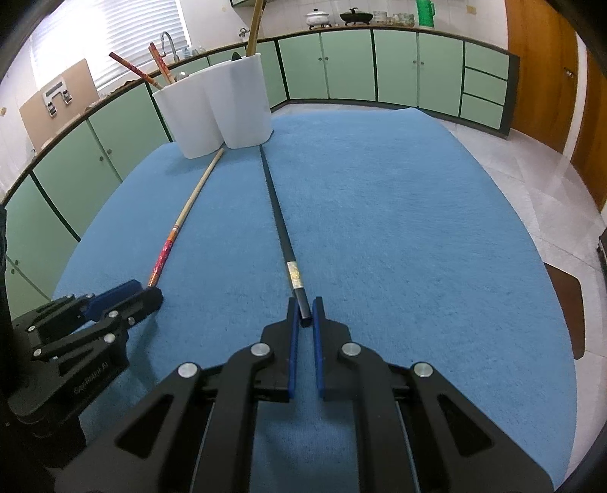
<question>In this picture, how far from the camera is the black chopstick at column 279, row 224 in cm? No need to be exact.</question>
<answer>18cm</answer>
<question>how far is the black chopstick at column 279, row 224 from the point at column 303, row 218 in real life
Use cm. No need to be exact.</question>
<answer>2cm</answer>
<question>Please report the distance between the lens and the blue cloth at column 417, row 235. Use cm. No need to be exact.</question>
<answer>16cm</answer>
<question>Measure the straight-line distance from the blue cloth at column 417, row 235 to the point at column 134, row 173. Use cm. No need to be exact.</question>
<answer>49cm</answer>
